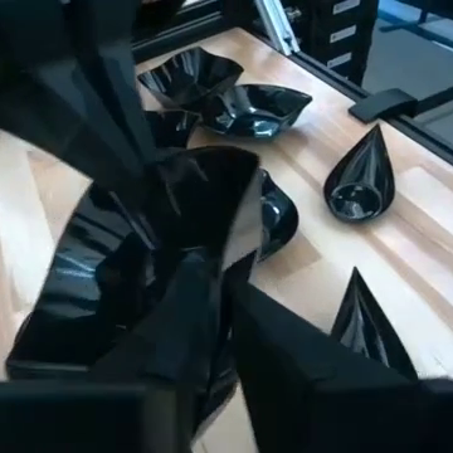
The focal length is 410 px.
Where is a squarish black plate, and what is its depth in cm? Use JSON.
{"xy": [249, 112], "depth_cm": 38.6}
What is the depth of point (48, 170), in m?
0.41
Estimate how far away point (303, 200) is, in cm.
33.3
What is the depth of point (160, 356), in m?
0.07
